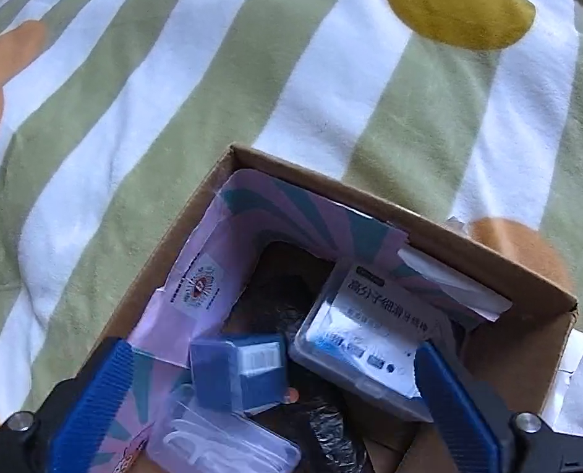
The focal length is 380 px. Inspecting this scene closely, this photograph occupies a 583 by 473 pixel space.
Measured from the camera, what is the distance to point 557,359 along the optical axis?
0.110 m

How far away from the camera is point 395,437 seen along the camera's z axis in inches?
7.42

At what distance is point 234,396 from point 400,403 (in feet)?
0.256

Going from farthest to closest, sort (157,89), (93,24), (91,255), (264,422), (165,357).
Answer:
1. (93,24)
2. (157,89)
3. (91,255)
4. (264,422)
5. (165,357)

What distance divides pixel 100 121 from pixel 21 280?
0.152 meters

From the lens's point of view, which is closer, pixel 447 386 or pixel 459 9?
pixel 447 386

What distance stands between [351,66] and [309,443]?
0.241 meters

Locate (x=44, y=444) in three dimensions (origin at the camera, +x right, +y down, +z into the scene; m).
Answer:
(-0.053, 0.046, 0.060)

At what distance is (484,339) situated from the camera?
168mm

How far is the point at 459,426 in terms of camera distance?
3.17 inches

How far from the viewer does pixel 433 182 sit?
0.739 ft

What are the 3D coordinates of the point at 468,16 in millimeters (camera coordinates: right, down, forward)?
(144, -174, 240)

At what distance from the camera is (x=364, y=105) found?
0.789ft

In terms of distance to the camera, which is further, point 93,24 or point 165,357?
point 93,24

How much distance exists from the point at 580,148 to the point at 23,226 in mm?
434

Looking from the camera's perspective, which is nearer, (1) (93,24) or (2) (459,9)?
(2) (459,9)

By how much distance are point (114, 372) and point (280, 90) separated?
22.0cm

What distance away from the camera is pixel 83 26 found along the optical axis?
307 mm

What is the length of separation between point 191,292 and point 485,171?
19.4cm

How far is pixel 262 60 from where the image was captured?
0.262m

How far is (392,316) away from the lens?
17.4 cm

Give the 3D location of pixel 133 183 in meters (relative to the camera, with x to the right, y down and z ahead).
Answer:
(-0.113, -0.039, 0.252)

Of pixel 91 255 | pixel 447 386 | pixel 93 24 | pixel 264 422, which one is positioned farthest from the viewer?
pixel 93 24
